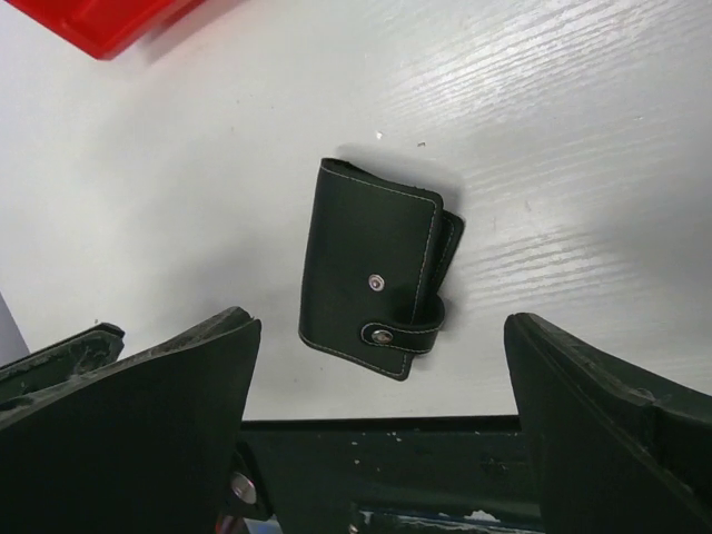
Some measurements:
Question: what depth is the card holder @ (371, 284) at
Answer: Approximately 24.5cm.

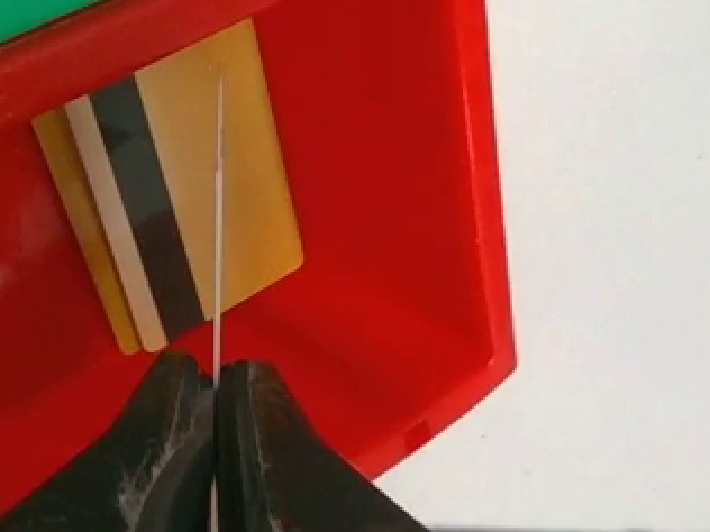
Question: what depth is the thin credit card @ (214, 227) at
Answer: Approximately 25.2cm.

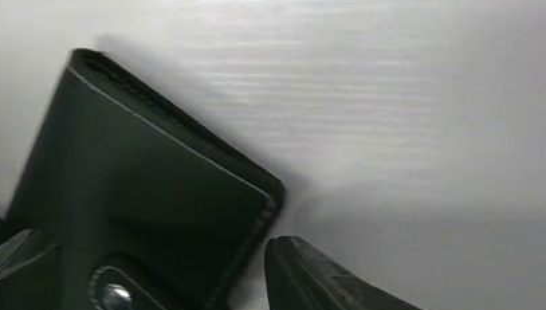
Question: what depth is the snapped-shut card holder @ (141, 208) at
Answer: Approximately 15.7cm.

